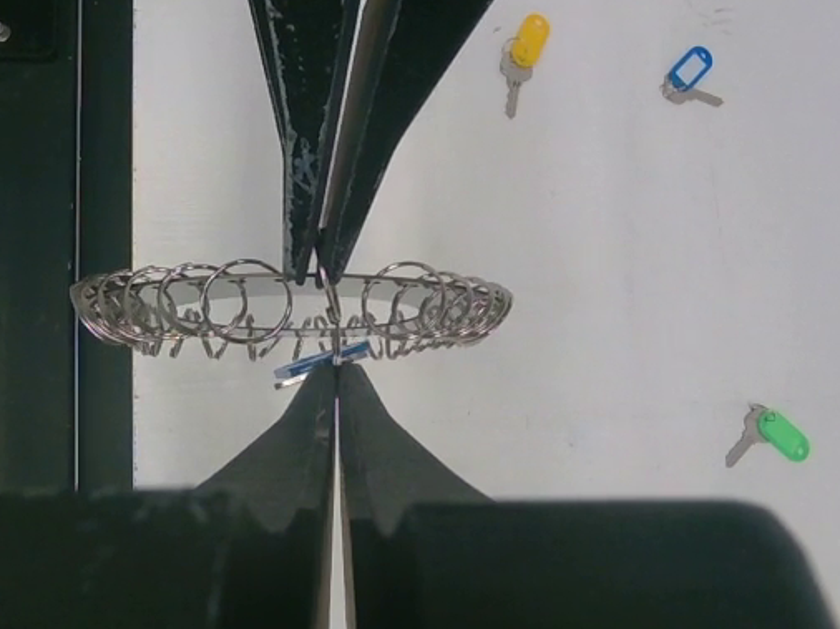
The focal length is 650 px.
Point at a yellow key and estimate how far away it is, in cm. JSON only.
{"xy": [533, 32], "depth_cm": 49.1}
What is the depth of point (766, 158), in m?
0.522
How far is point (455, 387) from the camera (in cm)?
45.1
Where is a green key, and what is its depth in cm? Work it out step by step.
Location: (781, 433)
Edge pixels: (761, 413), (804, 457)
Apparent size = sqrt((804 - 761)**2 + (457 - 413)**2) = 62 px
Real size ~ 4.7 cm
Distance = focal length * real size / apparent size = 650 * 4.7 / 62 = 49.3 cm
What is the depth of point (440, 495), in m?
0.079
